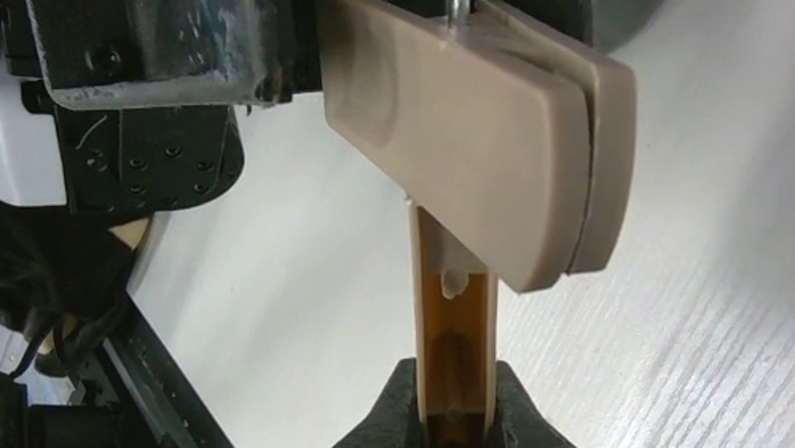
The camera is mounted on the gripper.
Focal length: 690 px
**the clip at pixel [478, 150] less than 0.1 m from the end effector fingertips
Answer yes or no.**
Yes

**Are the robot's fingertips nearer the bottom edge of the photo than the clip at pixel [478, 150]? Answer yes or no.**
Yes

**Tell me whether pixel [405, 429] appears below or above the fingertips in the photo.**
Below

